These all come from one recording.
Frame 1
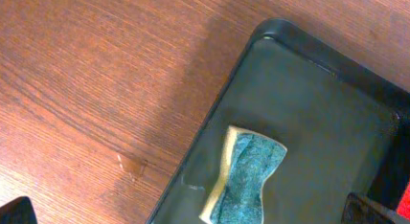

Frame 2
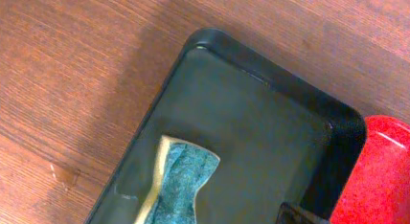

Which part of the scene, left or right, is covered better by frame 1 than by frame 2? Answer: Left
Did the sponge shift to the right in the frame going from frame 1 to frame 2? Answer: No
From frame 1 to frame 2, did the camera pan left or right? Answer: Right
